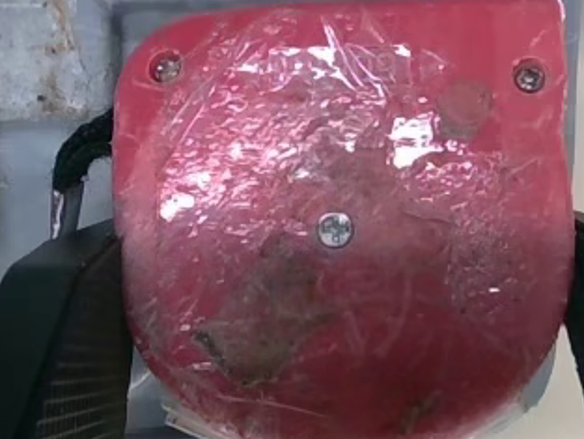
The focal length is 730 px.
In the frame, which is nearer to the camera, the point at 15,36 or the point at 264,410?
the point at 264,410

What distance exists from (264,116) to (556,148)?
36mm

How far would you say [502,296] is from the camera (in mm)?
90

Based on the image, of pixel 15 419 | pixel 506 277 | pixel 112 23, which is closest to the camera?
pixel 15 419

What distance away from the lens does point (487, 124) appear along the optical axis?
90mm

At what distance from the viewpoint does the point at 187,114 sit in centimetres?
9.1

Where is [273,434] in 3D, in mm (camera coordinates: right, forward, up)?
(-2, 92, -26)

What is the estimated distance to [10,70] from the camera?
117 millimetres

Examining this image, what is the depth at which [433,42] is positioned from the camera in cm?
9.1

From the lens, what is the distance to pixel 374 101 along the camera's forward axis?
0.091 metres

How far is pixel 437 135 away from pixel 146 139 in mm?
36

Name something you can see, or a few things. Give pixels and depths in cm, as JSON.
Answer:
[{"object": "red tape measure", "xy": [342, 213], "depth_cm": 9.0}]

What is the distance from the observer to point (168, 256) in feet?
0.298

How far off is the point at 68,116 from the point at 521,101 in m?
0.071

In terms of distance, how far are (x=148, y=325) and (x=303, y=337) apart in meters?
0.019

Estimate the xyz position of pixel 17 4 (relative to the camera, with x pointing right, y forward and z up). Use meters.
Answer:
(-0.044, 0.114, 0.034)

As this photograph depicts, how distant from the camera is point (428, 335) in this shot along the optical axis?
0.296 feet
